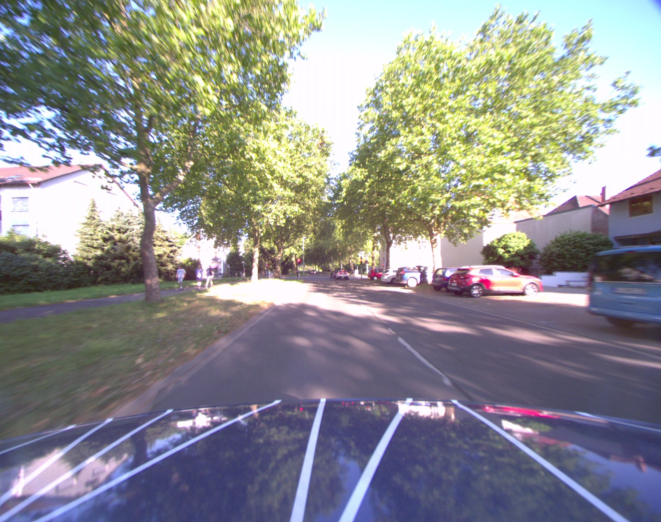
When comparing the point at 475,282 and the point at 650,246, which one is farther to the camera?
the point at 650,246

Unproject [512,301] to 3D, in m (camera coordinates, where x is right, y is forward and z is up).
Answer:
(7.77, 11.12, -1.78)

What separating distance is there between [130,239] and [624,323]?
36.3m

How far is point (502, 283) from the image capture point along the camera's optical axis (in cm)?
1206

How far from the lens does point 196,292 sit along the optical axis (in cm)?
1587

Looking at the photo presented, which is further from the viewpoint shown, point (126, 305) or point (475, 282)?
point (475, 282)

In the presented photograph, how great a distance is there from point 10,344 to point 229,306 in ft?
19.3

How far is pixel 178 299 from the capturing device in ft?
40.5

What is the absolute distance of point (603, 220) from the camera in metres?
21.4

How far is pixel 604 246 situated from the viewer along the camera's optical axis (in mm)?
19505

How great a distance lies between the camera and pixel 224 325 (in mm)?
7073

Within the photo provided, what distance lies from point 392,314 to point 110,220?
32.0 meters

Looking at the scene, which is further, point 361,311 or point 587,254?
point 587,254

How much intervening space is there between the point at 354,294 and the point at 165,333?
40.2 feet

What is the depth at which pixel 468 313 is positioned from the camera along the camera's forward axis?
898cm

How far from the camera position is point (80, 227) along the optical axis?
2800 cm

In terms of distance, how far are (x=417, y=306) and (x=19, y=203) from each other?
38.2 metres

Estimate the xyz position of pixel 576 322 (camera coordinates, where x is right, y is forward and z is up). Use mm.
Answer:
(6836, 7253, -1741)

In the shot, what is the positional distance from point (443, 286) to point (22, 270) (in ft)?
89.6

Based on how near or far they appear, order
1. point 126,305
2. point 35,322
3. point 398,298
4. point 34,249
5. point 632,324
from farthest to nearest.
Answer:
point 34,249, point 398,298, point 126,305, point 35,322, point 632,324

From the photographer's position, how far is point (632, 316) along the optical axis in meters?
5.04

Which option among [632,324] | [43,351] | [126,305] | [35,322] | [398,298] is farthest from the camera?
[398,298]

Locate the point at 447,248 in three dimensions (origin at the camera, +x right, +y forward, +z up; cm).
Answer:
(1828, 4074, 191)
